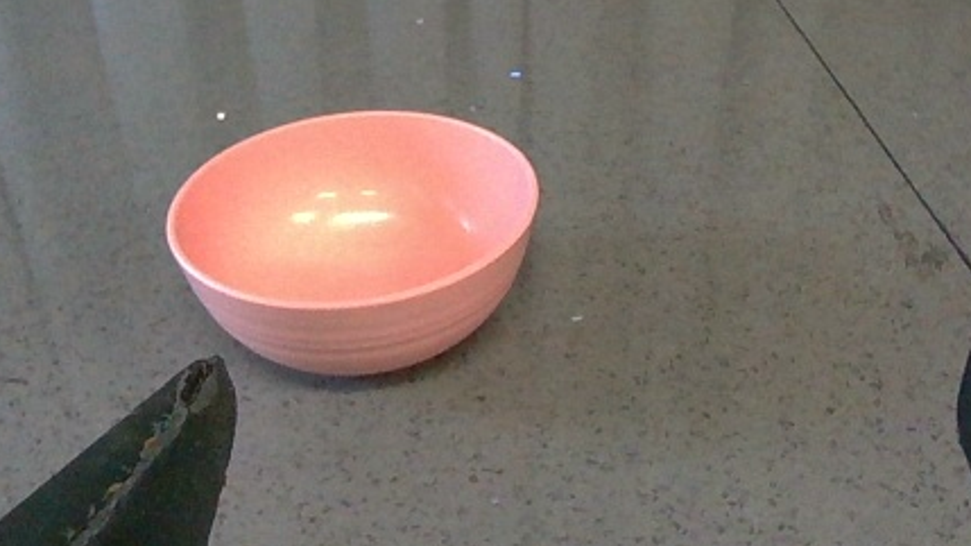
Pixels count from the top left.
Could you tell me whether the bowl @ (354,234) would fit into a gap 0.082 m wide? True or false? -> false
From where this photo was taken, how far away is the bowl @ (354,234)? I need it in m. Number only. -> 0.390
